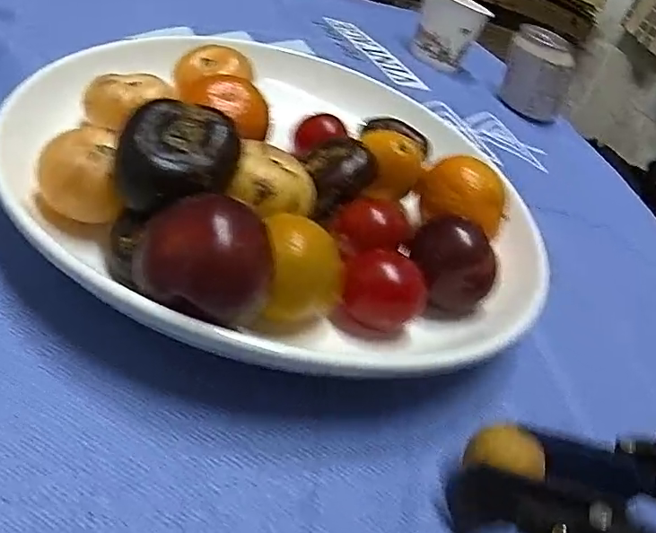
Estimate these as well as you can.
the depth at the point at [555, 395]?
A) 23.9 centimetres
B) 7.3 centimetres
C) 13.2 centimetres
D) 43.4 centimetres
A
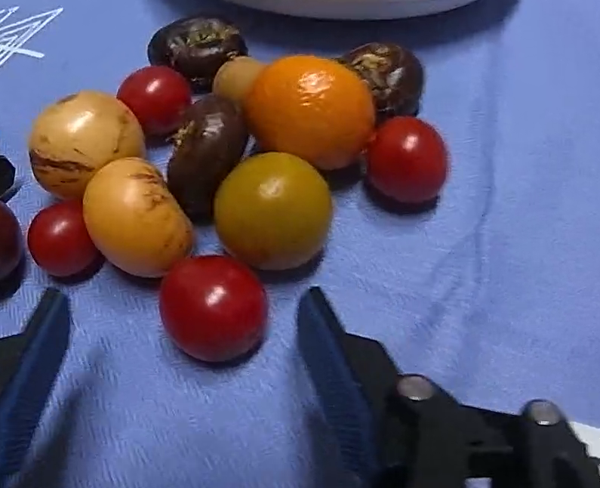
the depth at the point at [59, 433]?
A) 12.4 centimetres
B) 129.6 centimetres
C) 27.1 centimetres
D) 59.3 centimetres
A
